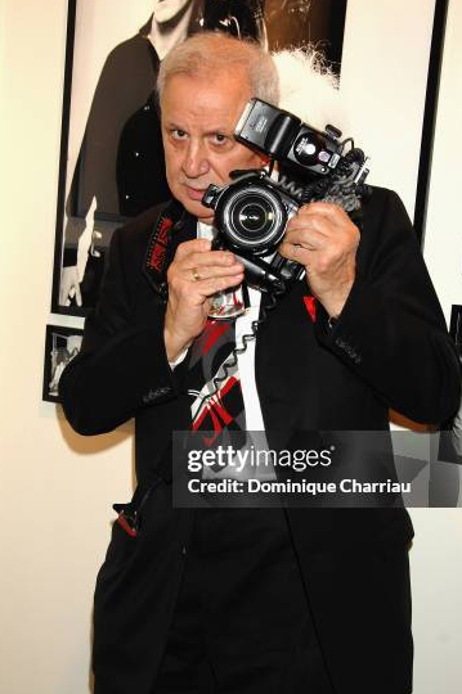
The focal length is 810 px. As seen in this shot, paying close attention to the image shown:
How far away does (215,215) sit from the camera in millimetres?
1094

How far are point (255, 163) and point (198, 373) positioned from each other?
33 cm

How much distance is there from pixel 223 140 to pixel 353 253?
0.30 metres

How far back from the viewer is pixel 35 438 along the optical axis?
1.94m

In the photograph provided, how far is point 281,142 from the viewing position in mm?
1092

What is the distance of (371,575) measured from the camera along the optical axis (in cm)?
115

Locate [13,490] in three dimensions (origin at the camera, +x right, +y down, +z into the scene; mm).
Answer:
(-524, 346, 1966)

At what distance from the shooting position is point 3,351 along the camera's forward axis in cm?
195

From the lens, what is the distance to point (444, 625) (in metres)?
1.56

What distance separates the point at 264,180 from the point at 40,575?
1275mm

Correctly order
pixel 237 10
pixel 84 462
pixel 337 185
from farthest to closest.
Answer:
pixel 84 462
pixel 237 10
pixel 337 185

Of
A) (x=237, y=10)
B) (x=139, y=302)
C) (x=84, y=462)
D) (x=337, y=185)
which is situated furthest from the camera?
(x=84, y=462)

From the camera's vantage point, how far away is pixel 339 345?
1056 millimetres

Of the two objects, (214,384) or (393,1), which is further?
(393,1)

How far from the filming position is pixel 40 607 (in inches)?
77.2

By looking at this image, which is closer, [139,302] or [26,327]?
[139,302]

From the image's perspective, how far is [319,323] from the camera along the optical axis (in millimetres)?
1096

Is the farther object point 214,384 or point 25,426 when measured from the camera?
point 25,426

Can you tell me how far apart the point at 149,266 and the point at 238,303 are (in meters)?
0.16

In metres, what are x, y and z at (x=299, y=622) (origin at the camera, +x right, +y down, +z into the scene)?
(0.10, 0.39, 1.16)

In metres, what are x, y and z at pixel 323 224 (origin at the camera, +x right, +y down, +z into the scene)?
(0.12, -0.16, 1.03)

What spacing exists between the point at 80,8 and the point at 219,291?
3.23 ft
